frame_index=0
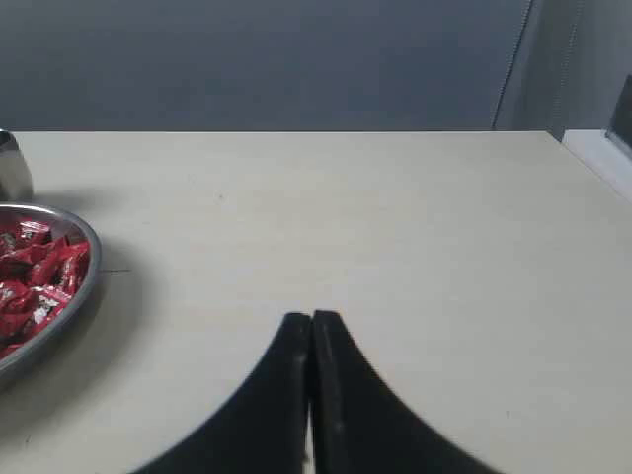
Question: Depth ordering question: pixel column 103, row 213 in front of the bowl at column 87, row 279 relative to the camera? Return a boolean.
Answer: False

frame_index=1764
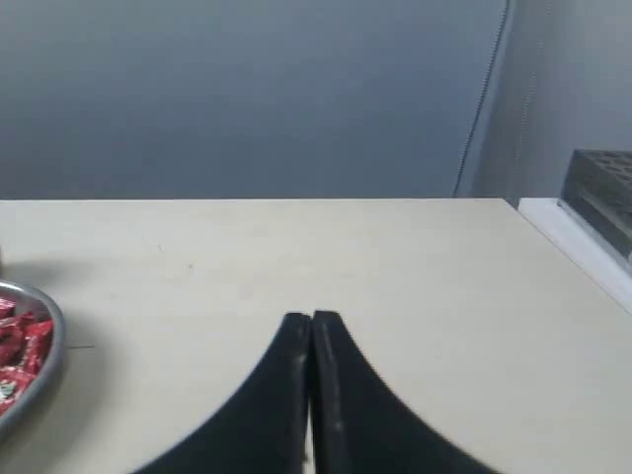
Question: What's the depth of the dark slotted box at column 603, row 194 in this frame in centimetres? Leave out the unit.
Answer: 57.4

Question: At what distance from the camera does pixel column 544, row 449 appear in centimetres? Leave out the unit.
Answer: 34.6

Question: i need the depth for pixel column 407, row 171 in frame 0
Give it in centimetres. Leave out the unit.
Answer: 58.7

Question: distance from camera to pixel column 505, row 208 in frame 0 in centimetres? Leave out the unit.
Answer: 51.9

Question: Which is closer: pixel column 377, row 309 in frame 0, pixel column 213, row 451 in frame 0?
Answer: pixel column 213, row 451 in frame 0

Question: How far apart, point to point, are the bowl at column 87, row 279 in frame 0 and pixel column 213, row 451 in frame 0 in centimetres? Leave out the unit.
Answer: 33.2

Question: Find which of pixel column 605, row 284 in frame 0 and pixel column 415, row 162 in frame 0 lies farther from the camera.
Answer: pixel column 415, row 162 in frame 0

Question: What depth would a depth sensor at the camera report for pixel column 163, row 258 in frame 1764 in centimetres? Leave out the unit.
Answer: 54.8

